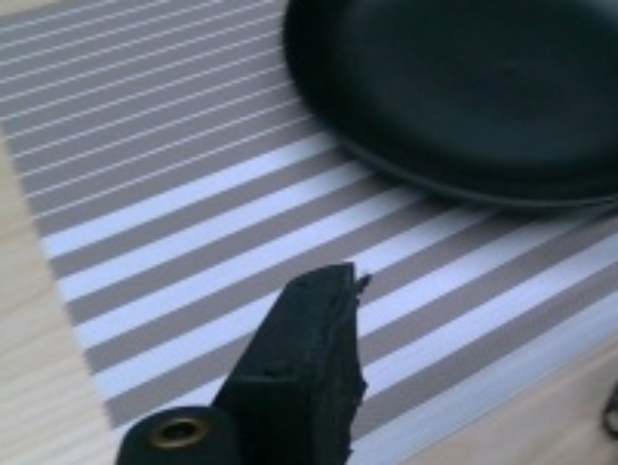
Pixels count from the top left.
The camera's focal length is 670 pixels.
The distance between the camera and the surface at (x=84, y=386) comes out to 24.7 centimetres.
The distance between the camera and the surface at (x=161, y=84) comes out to 34.1 centimetres.
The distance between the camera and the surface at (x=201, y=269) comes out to 27.2 centimetres.
